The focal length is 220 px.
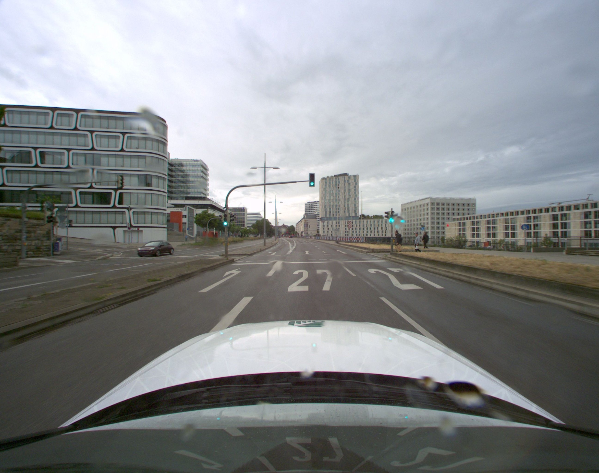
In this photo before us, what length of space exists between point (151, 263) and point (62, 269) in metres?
4.23

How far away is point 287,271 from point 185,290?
417 centimetres

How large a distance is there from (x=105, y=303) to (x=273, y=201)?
2658 inches

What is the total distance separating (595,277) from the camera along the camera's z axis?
16.8ft

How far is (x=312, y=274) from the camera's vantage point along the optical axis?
351 inches

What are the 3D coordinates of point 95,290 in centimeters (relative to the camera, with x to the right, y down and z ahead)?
(-549, 144, 591)

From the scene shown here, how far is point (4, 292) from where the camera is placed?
709cm

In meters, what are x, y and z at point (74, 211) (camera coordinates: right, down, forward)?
(-42.15, -4.30, 41.16)

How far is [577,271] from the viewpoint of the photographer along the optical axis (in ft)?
19.7

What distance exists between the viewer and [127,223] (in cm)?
3565

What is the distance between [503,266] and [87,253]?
105 feet

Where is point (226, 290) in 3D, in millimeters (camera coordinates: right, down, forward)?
(-2245, 1583, 6494)

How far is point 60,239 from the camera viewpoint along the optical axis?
20774 mm

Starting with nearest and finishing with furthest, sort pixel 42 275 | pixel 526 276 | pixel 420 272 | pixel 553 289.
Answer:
pixel 553 289, pixel 526 276, pixel 420 272, pixel 42 275

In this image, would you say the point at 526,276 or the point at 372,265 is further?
the point at 372,265

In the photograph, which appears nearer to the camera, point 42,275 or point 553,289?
point 553,289

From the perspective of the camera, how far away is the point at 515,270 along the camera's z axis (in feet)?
21.0

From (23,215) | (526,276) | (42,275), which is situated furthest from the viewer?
(23,215)

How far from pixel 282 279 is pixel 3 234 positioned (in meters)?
21.3

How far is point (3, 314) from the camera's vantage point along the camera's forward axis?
4.07 metres

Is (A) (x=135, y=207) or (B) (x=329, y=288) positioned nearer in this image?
(B) (x=329, y=288)

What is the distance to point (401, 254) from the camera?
13.2 metres

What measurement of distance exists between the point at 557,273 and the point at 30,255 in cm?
2931
